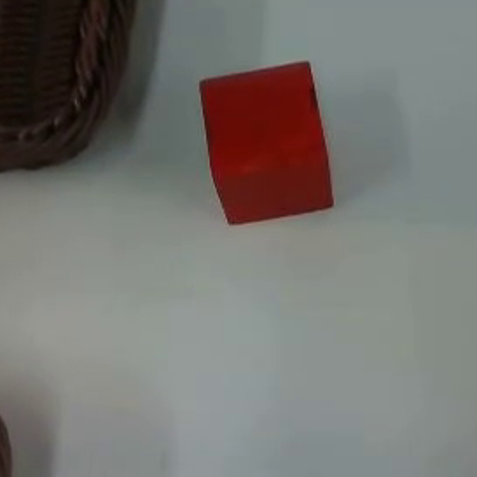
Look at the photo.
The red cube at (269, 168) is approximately 4.8 centimeters in width.
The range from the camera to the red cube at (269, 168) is 44.4 centimeters.
